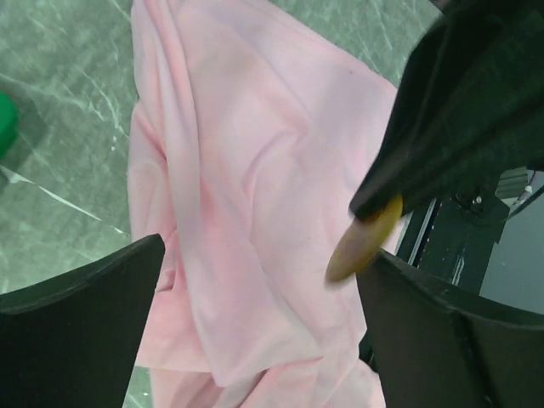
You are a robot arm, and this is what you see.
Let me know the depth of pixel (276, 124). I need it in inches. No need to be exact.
16 in
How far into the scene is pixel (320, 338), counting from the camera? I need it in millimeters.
389 mm
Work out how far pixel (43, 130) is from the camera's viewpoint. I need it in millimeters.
321 mm
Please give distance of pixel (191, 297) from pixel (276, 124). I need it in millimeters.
223 mm
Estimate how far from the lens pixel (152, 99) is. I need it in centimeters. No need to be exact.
34 cm
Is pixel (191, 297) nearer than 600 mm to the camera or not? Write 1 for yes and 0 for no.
1
